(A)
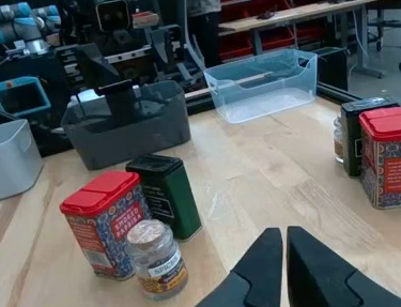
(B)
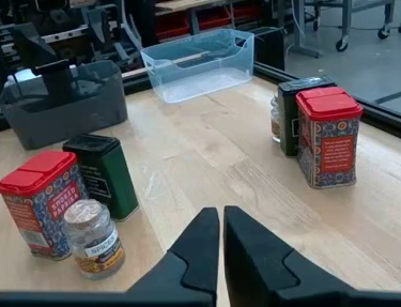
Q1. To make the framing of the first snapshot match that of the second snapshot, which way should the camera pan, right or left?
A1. right

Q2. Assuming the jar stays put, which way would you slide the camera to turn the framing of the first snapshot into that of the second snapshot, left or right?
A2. right

